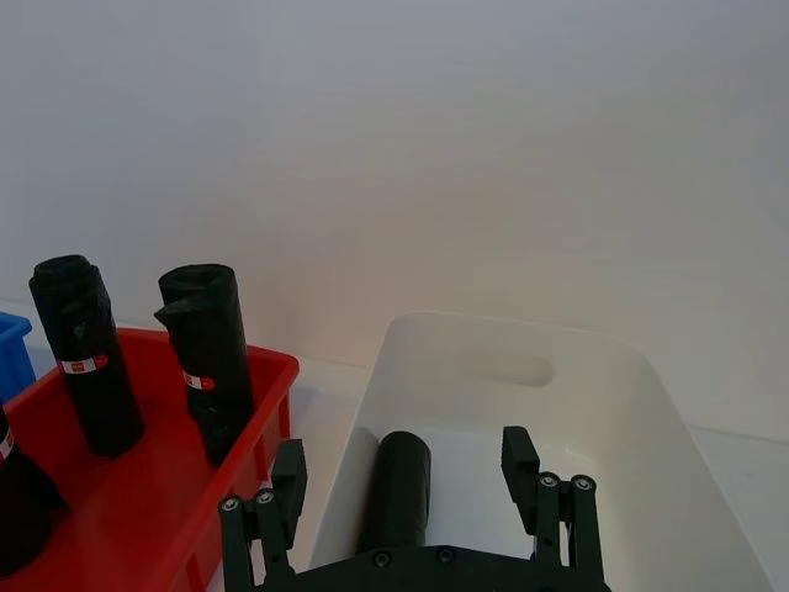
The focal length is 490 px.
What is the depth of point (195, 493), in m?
0.356
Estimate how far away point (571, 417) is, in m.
0.393
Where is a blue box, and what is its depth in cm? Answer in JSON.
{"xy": [17, 376], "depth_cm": 42.0}
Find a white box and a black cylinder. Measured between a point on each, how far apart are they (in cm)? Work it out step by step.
White box: pixel (456, 376), depth ≈ 40.2 cm
Black cylinder: pixel (398, 496), depth ≈ 30.3 cm
Difference across the image ≈ 7.7 cm
Depth difference = 40.2 - 30.3 = 9.9 cm
Total distance = √(difference across the image² + depth difference²) = √(7.7² + 9.9²) = 12.5 cm
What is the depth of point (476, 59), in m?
0.354
